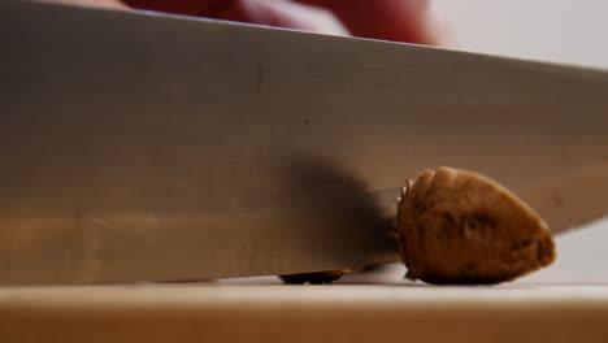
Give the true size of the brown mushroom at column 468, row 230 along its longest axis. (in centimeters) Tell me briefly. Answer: Roughly 2.5 cm at its longest.
